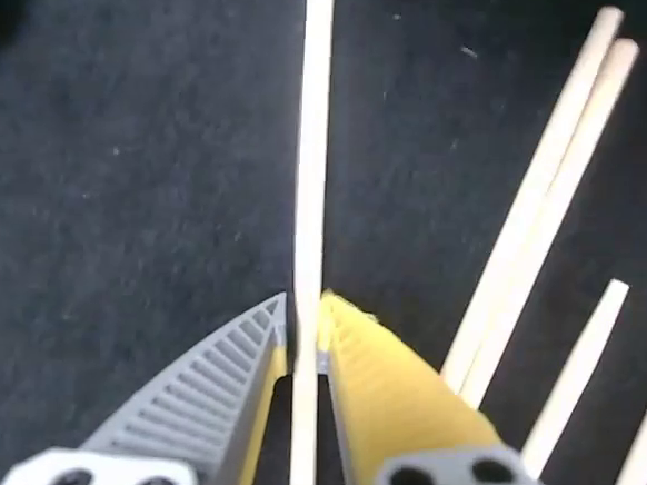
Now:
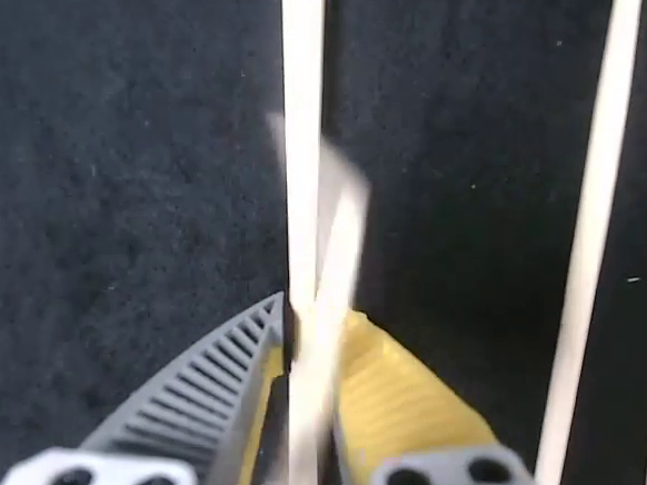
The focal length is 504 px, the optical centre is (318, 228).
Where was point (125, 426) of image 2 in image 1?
on the gripper
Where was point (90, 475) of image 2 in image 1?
on the gripper
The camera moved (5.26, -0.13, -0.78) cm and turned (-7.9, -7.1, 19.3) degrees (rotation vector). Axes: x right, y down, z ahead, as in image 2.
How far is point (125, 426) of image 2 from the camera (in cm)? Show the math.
In image 1: it moves with the camera, so can't triangulate
Depth ≈ 8.6 cm
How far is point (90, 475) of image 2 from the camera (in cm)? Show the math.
In image 1: it moves with the camera, so can't triangulate
Depth ≈ 7.2 cm
